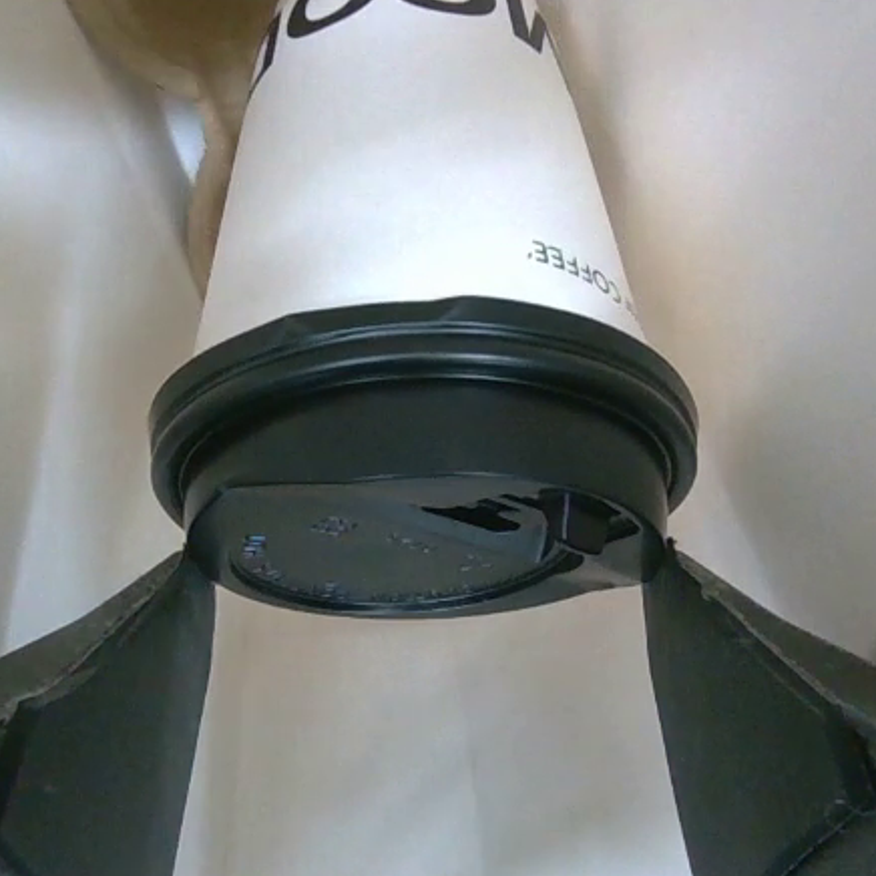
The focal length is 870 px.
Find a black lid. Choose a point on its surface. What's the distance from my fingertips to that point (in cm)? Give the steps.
Where the fingertips would meet: at (432, 569), depth ≈ 15.0 cm
Black lid: at (424, 457), depth ≈ 12.2 cm
Ahead = object depth - fingertip depth = 12.2 - 15.0 = -2.8 cm
Right of the fingertips ≈ -0.1 cm
Down from the fingertips ≈ -1.9 cm
Straight-line distance = √(ahead² + right² + down²) = √((-2.8)² + (-0.1)² + (-1.9)²) = 3.4 cm
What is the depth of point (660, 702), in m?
0.138
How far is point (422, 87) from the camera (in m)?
0.161
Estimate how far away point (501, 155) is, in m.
0.154
